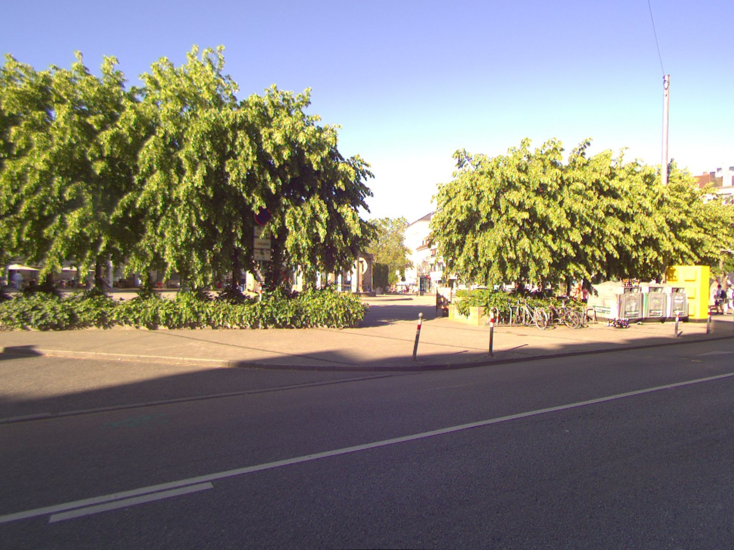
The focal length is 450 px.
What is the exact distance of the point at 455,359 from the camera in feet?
30.2

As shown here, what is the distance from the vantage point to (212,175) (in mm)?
13560

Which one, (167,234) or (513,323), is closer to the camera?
(167,234)

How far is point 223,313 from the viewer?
553 inches

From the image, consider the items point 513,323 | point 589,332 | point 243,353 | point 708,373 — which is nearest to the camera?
point 708,373

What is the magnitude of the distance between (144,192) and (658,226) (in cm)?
1950

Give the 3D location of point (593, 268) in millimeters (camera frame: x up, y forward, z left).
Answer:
(316, 21710, -11138)

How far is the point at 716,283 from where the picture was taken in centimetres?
3081

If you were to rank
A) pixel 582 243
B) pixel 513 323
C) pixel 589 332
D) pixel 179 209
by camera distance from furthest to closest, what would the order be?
pixel 582 243 → pixel 513 323 → pixel 589 332 → pixel 179 209

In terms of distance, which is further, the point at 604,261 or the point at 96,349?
the point at 604,261

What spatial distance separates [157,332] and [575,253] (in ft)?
52.0

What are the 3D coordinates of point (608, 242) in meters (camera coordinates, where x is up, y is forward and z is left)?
(1.27, 17.73, -9.74)

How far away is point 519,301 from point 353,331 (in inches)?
277

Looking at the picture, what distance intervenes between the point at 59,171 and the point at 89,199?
45.3 inches

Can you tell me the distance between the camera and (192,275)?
13.5m

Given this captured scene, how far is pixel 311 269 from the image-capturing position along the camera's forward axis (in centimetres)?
1520

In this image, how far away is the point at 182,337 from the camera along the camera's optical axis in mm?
11428

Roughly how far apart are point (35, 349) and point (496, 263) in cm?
1385

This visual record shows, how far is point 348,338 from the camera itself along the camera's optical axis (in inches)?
467

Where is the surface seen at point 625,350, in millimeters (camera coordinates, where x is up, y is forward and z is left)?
(-1779, 10807, -6347)

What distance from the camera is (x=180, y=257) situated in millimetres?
13358

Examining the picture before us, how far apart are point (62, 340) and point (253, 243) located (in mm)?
5477
